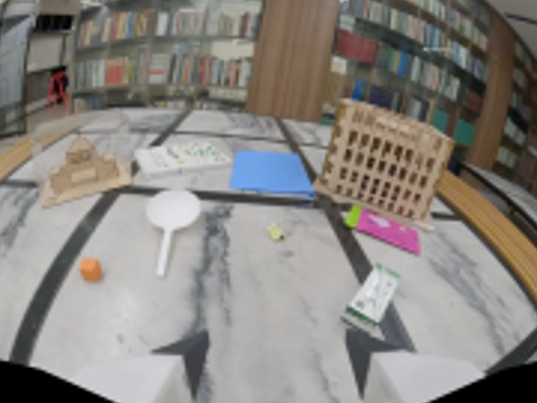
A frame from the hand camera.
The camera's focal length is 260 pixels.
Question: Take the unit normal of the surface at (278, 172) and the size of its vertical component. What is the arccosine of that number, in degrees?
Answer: 3°

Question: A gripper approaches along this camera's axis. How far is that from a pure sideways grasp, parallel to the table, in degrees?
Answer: 29°

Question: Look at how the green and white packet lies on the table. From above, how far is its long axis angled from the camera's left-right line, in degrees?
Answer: 51°

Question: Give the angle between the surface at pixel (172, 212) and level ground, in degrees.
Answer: 15°

